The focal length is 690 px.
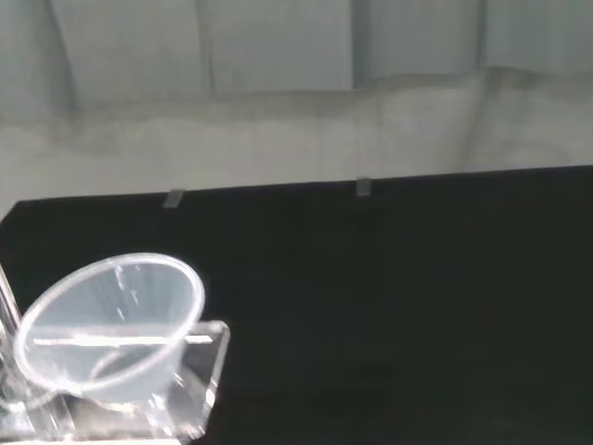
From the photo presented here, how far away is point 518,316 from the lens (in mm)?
640

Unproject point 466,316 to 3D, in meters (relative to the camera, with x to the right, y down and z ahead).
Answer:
(0.159, 0.089, 0.648)

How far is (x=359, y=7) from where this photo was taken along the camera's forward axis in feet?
3.679

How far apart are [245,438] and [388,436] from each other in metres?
0.112

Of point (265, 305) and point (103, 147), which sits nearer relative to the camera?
point (265, 305)

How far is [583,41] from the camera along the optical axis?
1.136m

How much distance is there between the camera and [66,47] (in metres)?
1.139

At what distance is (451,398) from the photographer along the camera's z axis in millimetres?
564

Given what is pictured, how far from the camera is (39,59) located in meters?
1.143

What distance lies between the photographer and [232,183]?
1.330m

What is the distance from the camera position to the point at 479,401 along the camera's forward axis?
1.833 ft

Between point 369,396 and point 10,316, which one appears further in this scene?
point 369,396

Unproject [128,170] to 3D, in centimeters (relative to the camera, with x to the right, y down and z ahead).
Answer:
(-31.3, -9.8, 131.0)

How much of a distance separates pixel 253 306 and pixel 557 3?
0.748m

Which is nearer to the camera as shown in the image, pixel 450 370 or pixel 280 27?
pixel 450 370

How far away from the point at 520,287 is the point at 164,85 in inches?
28.60

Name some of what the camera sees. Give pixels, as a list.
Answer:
- clear tier (202, 388)

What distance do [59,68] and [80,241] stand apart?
453 mm
